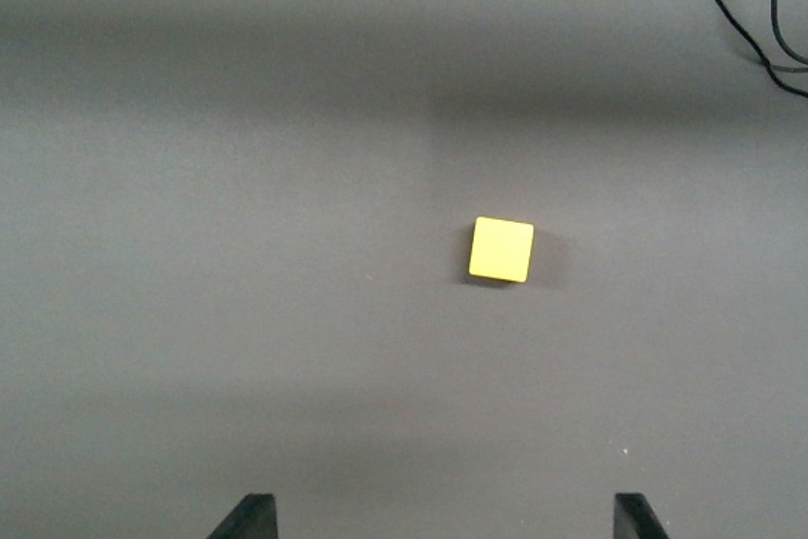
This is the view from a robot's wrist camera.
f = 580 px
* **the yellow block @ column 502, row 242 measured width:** 0.050 meters
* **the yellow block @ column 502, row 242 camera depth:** 0.496 meters
